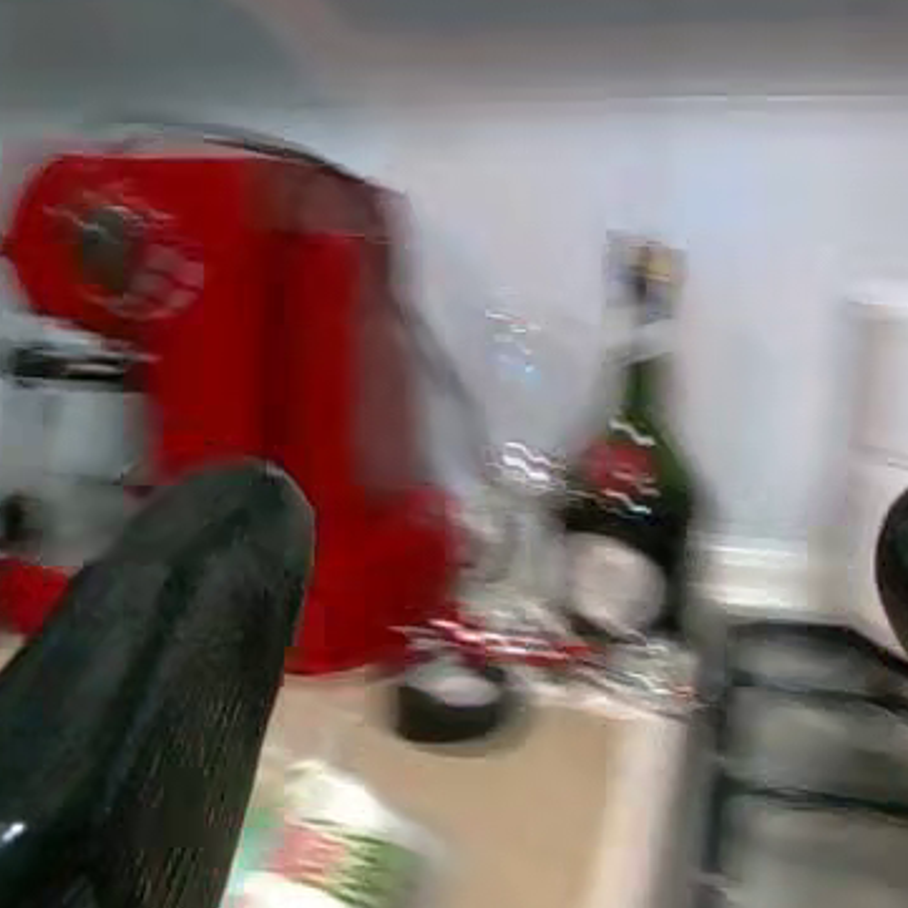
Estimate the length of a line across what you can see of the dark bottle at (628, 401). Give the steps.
Actual span ≈ 23.0 cm
Endpoints: (628, 242), (628, 635)
Span in pixels = 635 - 242 = 393 px
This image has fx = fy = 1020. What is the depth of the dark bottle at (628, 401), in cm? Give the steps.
Distance = focal length × actual span / span in pixels = 1020 × 23.0 / 393 = 59.7 cm
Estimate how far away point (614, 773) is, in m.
0.440
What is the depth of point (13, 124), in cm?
83.2
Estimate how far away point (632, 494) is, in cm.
58.6
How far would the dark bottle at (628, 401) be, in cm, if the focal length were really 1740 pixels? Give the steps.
Distance = focal length × actual span / span in pixels = 1740 × 23.0 / 393 = 101.8 cm
